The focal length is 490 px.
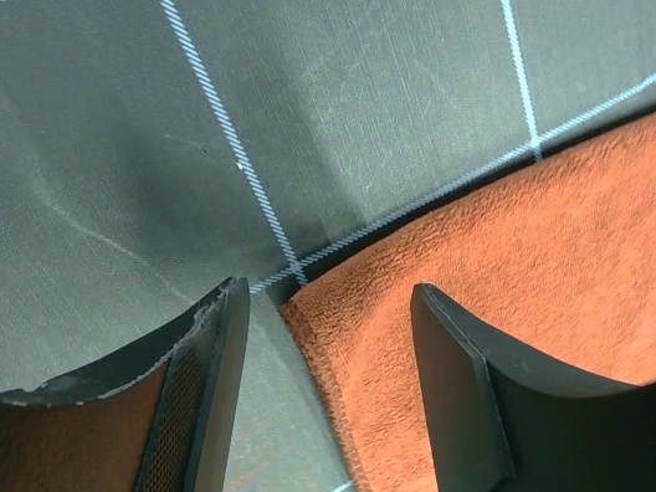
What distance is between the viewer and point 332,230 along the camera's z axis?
0.576 ft

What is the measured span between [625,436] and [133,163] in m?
0.141

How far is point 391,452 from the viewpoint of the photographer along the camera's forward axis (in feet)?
0.730

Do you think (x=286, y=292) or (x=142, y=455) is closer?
(x=142, y=455)

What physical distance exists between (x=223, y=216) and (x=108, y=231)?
0.035 m

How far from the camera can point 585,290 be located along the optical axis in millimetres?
224

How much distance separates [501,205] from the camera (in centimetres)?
18.6

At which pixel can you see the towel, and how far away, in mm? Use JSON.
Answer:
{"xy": [588, 251], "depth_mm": 216}

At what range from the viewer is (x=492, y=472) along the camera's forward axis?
2.96 inches

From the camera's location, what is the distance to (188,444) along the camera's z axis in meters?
0.091

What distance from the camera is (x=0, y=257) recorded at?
14.7 cm

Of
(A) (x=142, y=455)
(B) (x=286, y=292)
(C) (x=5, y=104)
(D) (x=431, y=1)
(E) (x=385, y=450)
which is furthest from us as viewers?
(E) (x=385, y=450)

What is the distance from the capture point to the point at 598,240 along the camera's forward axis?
0.216 meters

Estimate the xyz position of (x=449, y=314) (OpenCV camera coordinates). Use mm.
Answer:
(27, 15, 110)

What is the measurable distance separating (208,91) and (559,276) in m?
0.168

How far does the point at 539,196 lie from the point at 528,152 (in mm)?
18

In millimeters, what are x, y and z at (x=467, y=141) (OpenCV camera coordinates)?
(52, -39, 179)

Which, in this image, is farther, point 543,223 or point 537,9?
point 543,223
